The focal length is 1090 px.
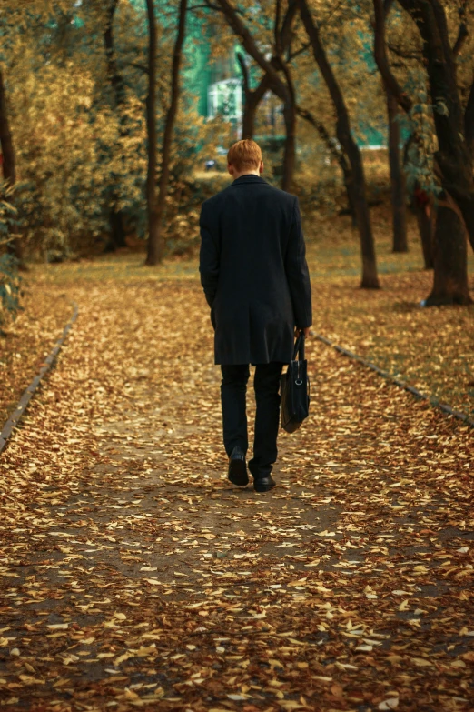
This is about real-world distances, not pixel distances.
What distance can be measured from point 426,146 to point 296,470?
32.1ft

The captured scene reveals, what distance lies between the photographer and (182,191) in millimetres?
42562

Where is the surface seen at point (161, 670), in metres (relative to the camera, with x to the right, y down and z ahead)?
(-0.29, 1.22, 4.21)

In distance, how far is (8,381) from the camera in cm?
1130

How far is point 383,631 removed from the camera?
4.60m

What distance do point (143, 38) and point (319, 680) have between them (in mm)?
34229

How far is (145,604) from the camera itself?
5031 millimetres

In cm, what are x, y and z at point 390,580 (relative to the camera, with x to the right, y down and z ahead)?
(75, 109, 530)

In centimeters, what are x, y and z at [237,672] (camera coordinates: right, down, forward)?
(0, 121, 417)

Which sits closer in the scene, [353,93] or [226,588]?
[226,588]

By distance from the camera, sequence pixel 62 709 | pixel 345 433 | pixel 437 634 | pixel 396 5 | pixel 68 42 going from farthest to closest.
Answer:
1. pixel 68 42
2. pixel 396 5
3. pixel 345 433
4. pixel 437 634
5. pixel 62 709

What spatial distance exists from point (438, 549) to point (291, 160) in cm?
2126

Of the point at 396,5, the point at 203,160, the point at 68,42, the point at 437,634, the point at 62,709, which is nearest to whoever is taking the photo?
the point at 62,709

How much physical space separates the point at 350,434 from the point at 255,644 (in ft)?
15.8

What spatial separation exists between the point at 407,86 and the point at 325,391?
339 inches

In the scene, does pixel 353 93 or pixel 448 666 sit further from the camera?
pixel 353 93

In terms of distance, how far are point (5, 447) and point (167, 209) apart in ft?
108

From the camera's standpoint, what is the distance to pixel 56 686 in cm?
407

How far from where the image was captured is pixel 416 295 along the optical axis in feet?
69.7

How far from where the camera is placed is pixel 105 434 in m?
9.36

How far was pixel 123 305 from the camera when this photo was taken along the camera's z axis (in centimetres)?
2195

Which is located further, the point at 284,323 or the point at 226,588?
the point at 284,323

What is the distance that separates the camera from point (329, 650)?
438 centimetres
